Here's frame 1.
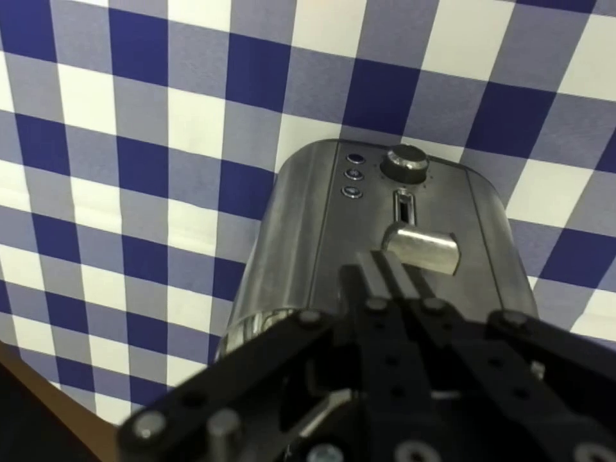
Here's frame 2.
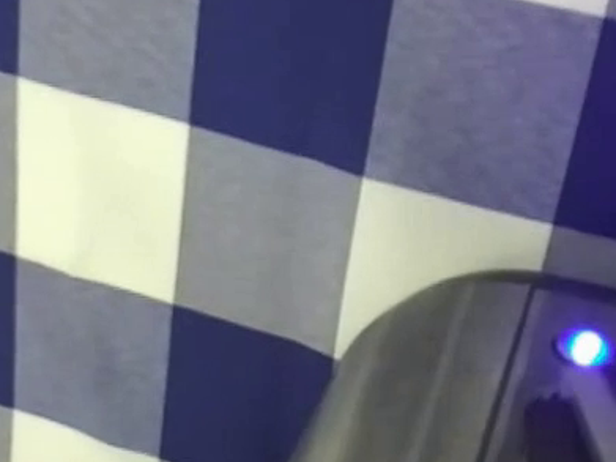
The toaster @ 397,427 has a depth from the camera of 7.5 inches.
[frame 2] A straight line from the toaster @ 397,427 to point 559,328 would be 1.5 inches long.
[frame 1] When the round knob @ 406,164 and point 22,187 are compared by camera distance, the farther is point 22,187.
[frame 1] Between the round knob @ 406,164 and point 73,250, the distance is 11.9 inches.
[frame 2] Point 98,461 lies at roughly 11.7 inches from the camera.
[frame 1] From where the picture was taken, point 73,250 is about 16.0 inches away.
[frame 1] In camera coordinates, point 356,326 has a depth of 4.7 inches.
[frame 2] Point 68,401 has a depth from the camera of 11.6 inches.
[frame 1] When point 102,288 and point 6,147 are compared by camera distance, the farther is point 102,288.
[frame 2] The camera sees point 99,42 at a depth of 10.1 inches.
